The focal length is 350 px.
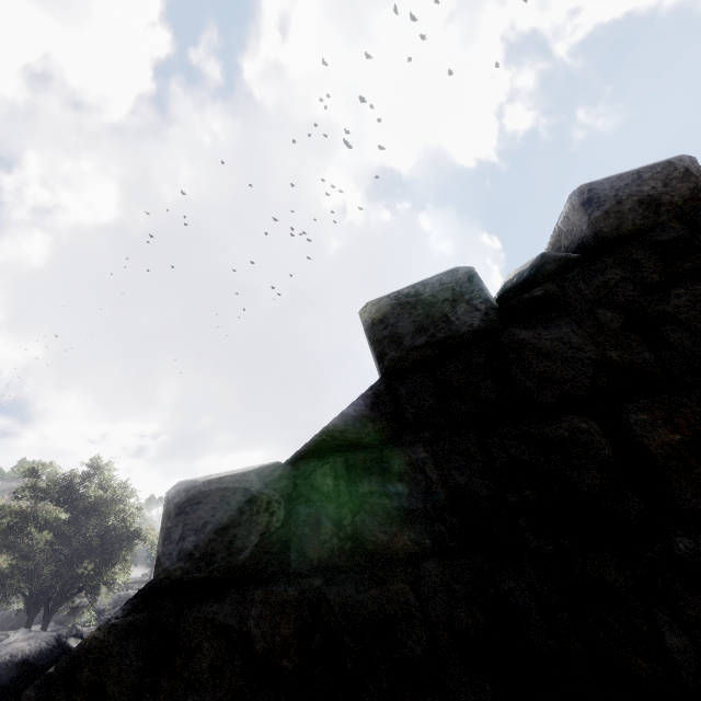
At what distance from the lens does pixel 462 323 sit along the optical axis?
70.2 inches

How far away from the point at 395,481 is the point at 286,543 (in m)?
0.53

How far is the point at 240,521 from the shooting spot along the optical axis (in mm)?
1549

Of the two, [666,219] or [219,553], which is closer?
[219,553]

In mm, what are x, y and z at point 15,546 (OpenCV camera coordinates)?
(-18646, 10895, 19531)

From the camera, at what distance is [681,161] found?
1.86 metres

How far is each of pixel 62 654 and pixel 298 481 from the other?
1.49m

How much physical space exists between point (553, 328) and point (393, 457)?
38.4 inches

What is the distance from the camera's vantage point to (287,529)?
1.51 metres

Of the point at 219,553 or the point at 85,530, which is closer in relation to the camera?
the point at 219,553

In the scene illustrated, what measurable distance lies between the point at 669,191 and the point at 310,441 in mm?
2266

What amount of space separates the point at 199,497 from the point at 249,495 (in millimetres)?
257

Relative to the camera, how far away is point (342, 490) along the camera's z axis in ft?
5.06

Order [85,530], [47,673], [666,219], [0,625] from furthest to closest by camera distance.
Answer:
[0,625]
[85,530]
[666,219]
[47,673]

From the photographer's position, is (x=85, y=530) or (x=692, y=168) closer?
(x=692, y=168)

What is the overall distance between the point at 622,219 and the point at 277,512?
89.5 inches

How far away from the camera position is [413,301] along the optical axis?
1897 millimetres

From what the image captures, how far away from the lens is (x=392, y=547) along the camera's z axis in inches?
54.3

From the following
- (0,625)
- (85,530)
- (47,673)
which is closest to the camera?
(47,673)

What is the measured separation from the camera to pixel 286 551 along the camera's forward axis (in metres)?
1.46

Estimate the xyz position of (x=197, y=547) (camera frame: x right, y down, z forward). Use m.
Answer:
(-0.67, 0.87, 1.54)

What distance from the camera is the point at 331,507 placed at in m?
1.52

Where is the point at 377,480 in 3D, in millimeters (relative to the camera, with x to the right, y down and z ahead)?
(117, 566, 1527)
